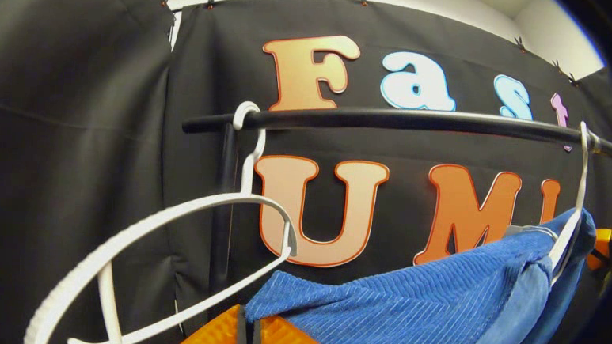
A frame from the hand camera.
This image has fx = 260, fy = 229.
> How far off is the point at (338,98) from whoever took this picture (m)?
Approximately 0.627 metres.
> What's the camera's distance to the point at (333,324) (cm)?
It's about 11.1 centimetres away.
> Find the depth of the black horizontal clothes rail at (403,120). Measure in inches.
Estimated at 6.9 inches.
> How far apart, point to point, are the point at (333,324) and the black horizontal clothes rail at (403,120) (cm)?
The distance is about 15.7 centimetres.
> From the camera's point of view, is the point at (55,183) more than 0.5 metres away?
nope
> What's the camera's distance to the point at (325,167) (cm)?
Approximately 59.5 centimetres.
